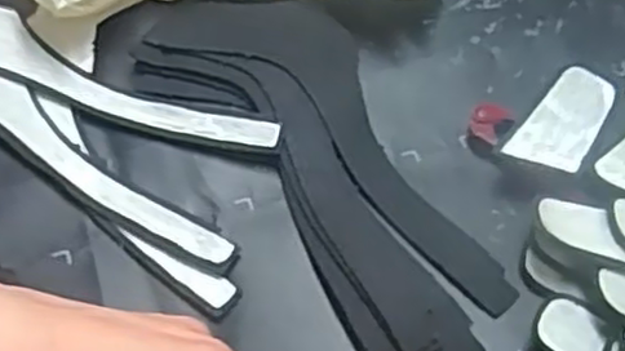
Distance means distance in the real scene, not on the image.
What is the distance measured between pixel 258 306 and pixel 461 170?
0.100 meters

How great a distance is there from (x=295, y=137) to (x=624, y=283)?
0.451ft

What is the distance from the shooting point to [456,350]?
11.73 inches

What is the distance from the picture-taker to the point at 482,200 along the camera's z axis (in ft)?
1.102

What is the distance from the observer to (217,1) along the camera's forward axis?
396mm

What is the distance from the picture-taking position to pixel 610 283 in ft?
0.975

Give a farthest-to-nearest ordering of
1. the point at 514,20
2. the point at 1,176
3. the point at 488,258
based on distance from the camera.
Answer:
the point at 514,20, the point at 1,176, the point at 488,258

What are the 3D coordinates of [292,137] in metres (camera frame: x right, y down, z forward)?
(-0.008, -0.015, 0.348)

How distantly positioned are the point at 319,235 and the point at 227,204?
4.4cm

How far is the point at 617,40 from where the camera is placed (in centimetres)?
38.3

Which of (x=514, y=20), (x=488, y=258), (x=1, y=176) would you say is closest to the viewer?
(x=488, y=258)

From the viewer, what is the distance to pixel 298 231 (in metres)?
0.327

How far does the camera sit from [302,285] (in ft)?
1.041

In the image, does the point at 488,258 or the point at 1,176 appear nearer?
the point at 488,258

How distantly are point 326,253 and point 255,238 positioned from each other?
0.033 metres

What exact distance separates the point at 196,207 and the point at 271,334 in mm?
63

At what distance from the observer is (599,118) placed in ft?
1.156

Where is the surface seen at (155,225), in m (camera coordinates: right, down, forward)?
(-0.060, 0.019, 0.331)

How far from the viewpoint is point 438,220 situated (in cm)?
33.1

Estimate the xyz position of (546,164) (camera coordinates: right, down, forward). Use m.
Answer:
(0.092, -0.004, 0.334)

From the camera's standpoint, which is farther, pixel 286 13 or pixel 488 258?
pixel 286 13

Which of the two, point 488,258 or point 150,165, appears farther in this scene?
point 150,165

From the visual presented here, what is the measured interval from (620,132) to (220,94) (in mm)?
167
